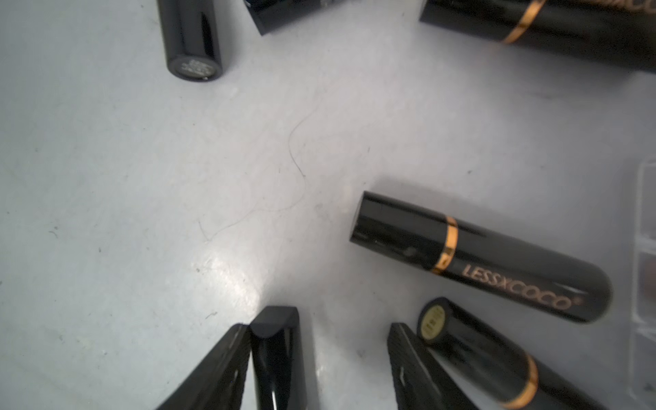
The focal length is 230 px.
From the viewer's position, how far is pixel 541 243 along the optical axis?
86mm

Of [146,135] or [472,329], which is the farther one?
[146,135]

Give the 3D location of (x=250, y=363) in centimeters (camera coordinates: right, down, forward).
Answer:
(-3.0, 6.6, 10.3)

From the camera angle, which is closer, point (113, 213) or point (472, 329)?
point (472, 329)

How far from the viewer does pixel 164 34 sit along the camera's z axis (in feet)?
0.286

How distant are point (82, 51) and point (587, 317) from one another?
22.3 cm

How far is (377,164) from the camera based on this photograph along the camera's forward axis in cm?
9.2

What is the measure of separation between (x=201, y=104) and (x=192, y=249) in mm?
62

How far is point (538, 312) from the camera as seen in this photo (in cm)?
8.8

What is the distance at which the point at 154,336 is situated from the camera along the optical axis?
0.113m

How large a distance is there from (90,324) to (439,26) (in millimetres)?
204

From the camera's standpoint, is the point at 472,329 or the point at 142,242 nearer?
the point at 472,329

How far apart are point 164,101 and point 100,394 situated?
14.6cm

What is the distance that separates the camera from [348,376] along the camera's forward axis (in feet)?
0.325

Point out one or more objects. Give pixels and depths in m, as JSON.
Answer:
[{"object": "lipsticks", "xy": [479, 258], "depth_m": 0.072}, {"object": "black lipstick", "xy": [279, 351], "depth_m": 0.083}, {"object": "tabletop", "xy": [142, 178], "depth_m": 0.108}]

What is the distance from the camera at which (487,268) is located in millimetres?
72

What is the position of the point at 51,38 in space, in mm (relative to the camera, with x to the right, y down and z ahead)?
(-129, -75, 111)

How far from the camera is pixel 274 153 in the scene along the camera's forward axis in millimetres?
98
